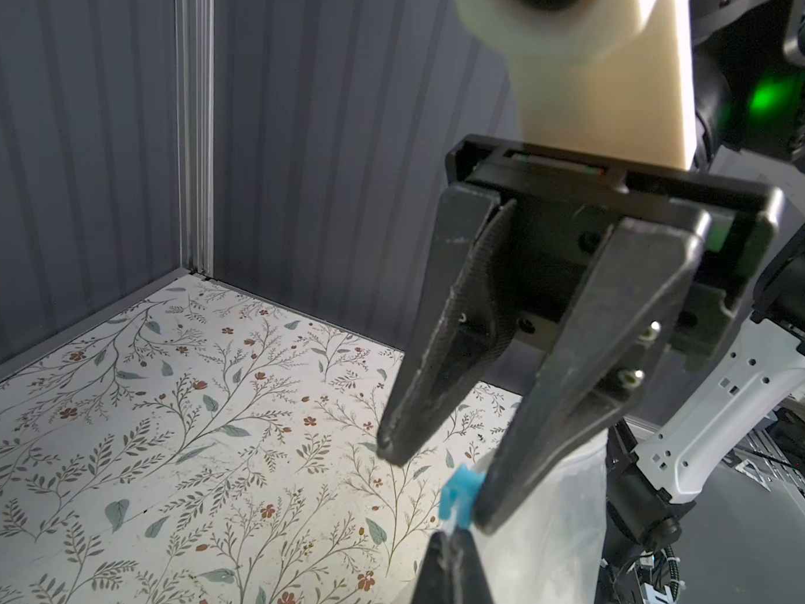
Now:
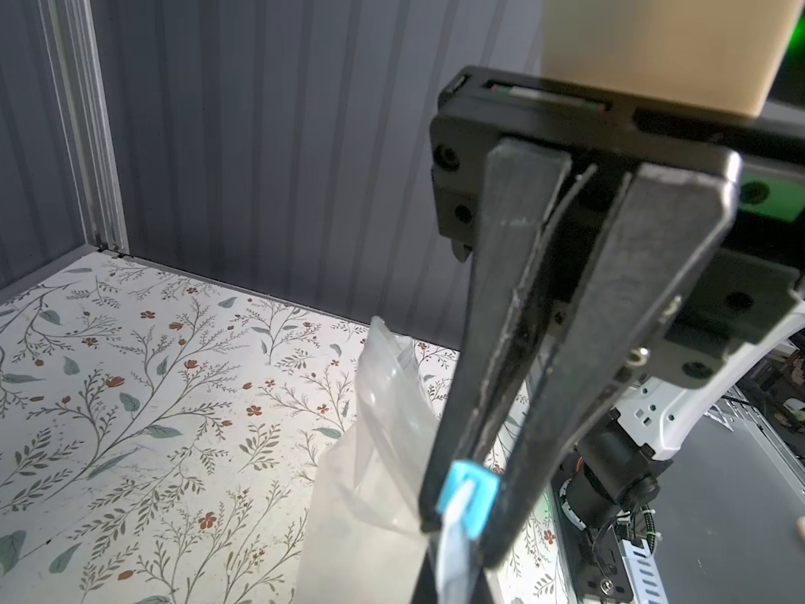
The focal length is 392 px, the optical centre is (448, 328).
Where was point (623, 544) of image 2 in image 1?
[645, 587]
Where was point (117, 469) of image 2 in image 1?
[199, 459]
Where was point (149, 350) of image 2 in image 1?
[227, 361]
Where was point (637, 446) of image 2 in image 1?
[655, 490]
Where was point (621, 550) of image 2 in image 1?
[642, 593]
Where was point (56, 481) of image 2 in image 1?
[152, 462]
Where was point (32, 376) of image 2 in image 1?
[138, 375]
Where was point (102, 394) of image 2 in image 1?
[189, 395]
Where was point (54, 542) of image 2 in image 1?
[149, 512]
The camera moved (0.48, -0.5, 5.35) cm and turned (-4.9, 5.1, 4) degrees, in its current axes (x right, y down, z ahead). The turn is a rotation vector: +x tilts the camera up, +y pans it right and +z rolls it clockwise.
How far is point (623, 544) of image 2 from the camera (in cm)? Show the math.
Same point in image 1: (645, 587)
Lens distortion: small, but non-square pixels can throw off triangulation
Depth by eye ~ 48.8 cm
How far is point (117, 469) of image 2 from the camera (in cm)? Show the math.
Same point in image 1: (199, 459)
Lens distortion: small, but non-square pixels can throw off triangulation
Depth by eye ~ 37.4 cm
